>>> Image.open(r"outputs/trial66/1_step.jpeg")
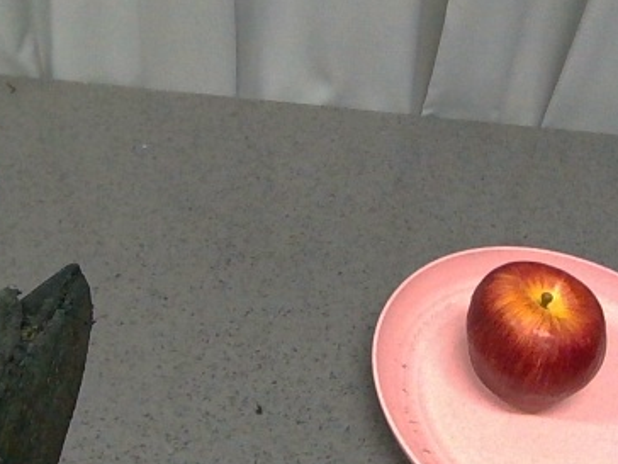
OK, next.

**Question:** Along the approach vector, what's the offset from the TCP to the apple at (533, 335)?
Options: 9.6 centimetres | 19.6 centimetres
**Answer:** 19.6 centimetres

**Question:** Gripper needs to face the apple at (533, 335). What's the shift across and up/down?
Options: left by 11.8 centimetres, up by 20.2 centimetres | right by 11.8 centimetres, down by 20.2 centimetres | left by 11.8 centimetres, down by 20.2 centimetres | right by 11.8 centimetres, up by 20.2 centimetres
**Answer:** right by 11.8 centimetres, down by 20.2 centimetres

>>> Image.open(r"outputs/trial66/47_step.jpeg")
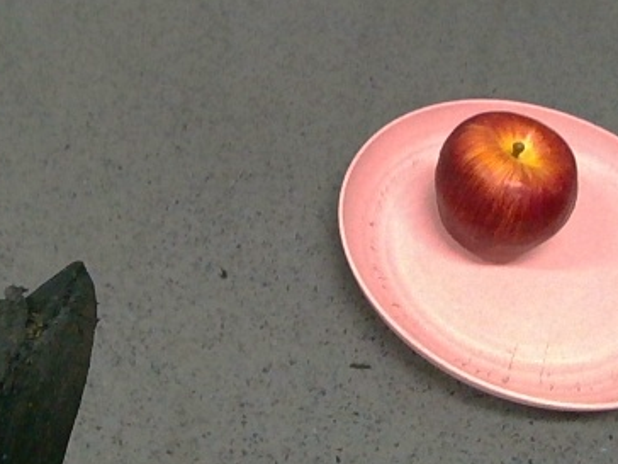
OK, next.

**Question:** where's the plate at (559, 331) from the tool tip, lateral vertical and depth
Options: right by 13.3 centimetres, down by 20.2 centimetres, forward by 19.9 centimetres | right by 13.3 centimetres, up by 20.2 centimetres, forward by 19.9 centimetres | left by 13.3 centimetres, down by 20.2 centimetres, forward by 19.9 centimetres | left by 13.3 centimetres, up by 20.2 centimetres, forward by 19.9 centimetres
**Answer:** right by 13.3 centimetres, down by 20.2 centimetres, forward by 19.9 centimetres

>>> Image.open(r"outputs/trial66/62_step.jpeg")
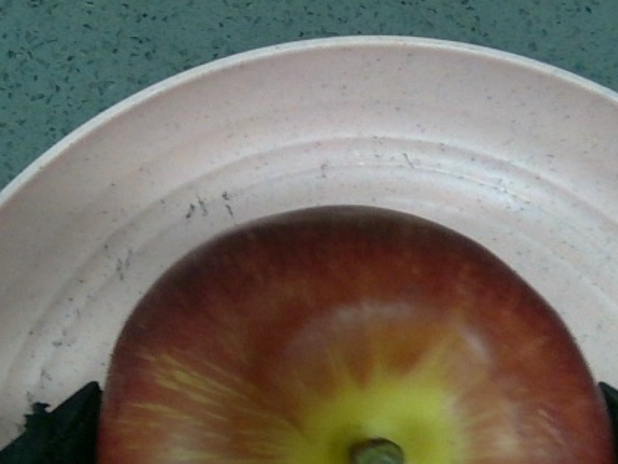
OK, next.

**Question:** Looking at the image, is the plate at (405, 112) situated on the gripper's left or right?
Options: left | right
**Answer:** right

